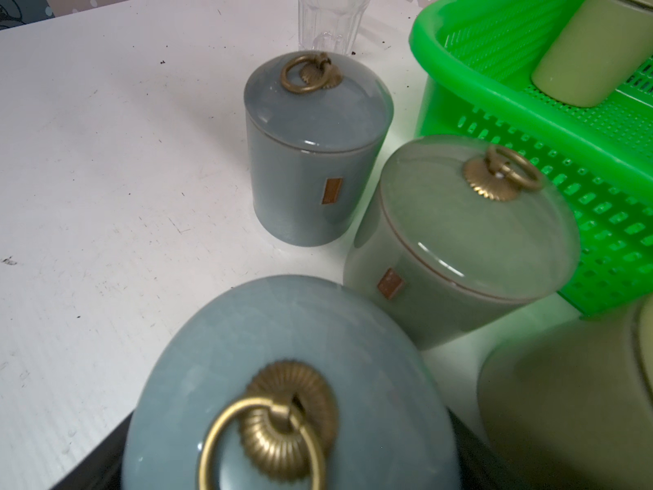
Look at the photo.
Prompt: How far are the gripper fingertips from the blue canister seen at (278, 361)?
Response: 39 mm

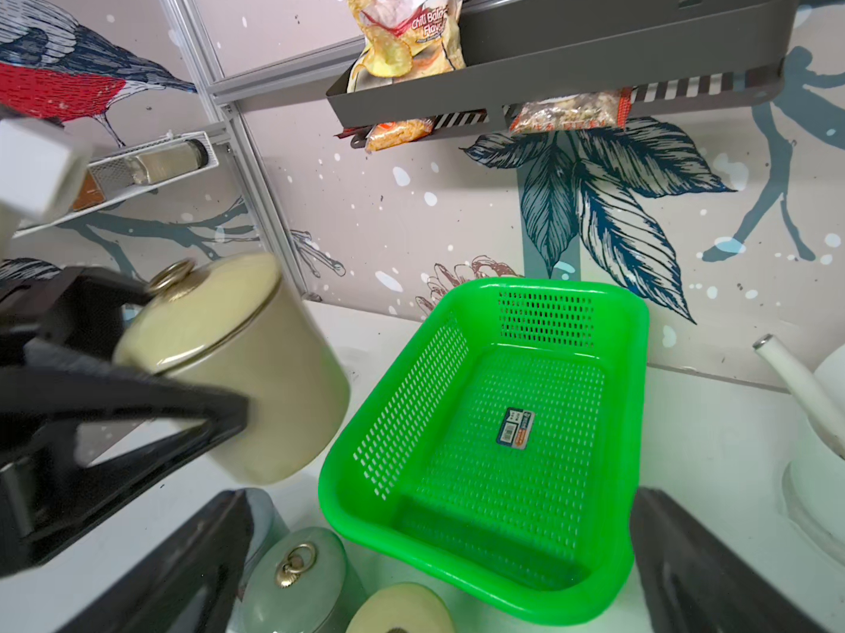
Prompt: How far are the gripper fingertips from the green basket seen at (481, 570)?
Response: 227 mm

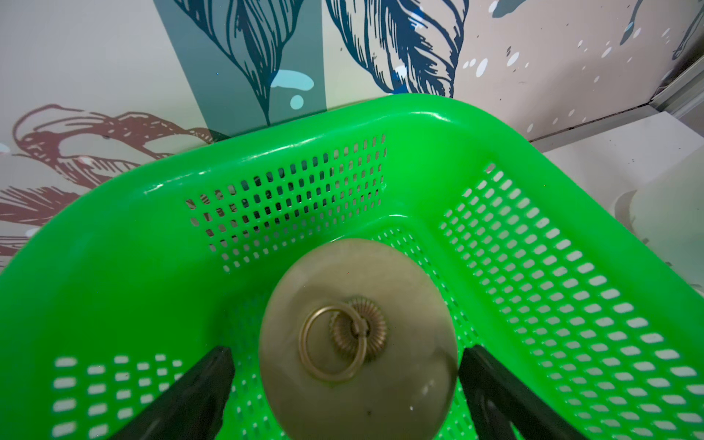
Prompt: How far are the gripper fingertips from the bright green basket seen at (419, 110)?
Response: 143 mm

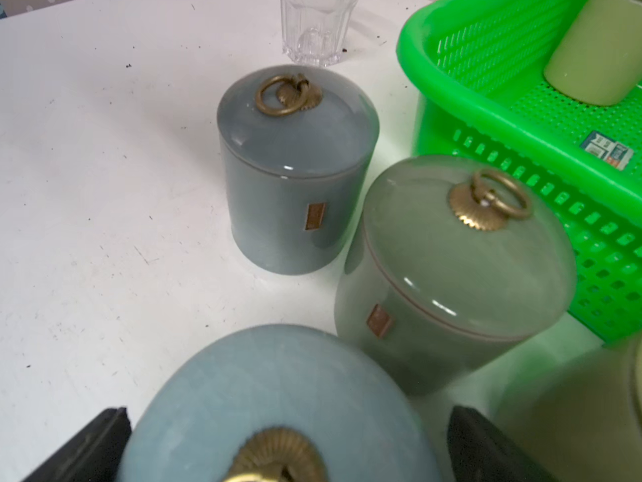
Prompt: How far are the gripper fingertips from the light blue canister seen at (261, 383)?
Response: 19 mm

